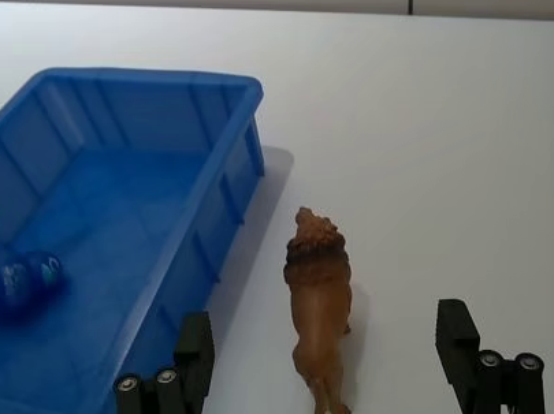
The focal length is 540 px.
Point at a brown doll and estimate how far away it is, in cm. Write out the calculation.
Position in the image: (318, 316)
Edges: (293, 321), (348, 315)
Size in the image = √((348 - 293)² + (321 - 315)²) = 55 px
Actual size ≈ 2.8 cm
Distance from the camera = focal length × actual size / size in the image = 540 × 2.8 / 55 = 27.5 cm
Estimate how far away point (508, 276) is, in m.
0.319
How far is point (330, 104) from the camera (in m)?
0.451
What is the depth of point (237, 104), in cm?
37.3
